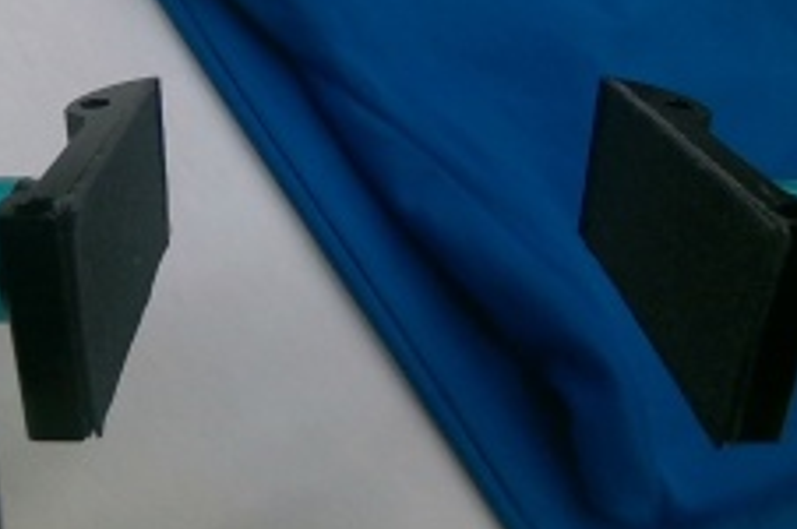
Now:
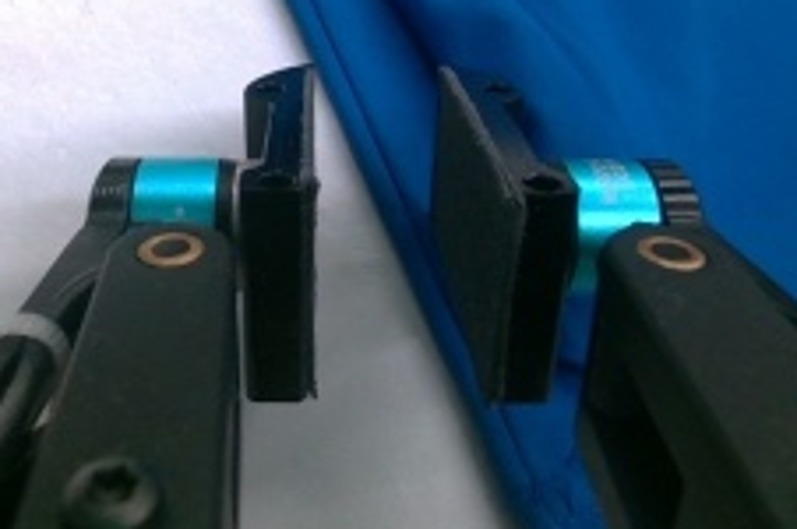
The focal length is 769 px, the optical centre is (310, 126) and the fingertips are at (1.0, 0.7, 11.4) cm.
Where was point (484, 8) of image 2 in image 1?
[482, 237]
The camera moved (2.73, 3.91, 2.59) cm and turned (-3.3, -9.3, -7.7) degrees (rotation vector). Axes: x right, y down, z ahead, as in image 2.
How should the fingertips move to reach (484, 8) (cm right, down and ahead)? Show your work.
Match in image 1: (482, 237)
Lens distortion: small
Corrected for the turn = (482, 237) rotated by (3.3, 9.3, 7.7) degrees = (602, 228)
Disparity in y = 228 - 8 = 220 px
Pixels from centre = 228 - 126 = 102 px
Depth = (focal length · move down - pixels from centre · move ahead) / disparity = (769 · 3.91 - 102 · 2.59) / 220 = (3006.79 - 264.18) / 220 = 2742.61 / 220 = 12.5 cm
Right of the camera = (x - centre x) · depth / focal length = (484 - 310) · 12.5 / 769 = 2.8 cm
Down from the camera = (y - centre y) · depth / focal length = (8 - 126) · 12.5 / 769 = -1.9 cm
From the fingertips = (right, down, depth) - fingertips = (2.8, -1.9, 12.5) - (1.0, 0.7, 11.4) = (1.8, -2.6, 1.1) cm
Between the fingers? no
